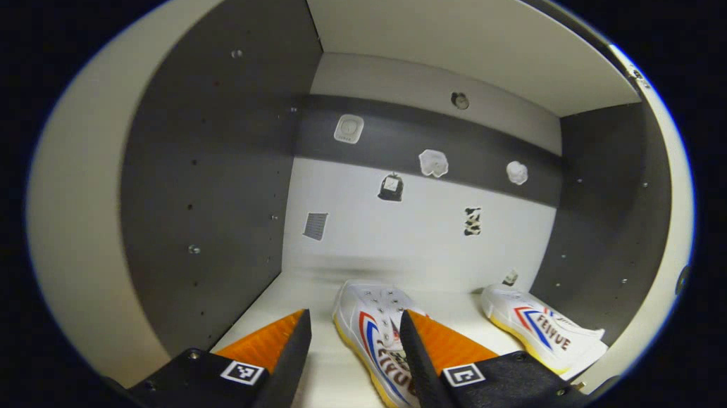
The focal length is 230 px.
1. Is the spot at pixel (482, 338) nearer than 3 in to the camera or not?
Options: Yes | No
No
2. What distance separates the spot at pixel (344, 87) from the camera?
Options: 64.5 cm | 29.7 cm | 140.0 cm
29.7 cm
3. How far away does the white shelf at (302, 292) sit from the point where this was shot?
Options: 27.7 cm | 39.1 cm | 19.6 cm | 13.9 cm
27.7 cm
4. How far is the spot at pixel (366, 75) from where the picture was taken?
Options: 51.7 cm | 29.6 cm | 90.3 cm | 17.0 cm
29.6 cm
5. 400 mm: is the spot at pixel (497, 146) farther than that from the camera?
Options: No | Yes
No
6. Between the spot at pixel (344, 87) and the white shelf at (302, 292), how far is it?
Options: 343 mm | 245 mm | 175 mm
343 mm
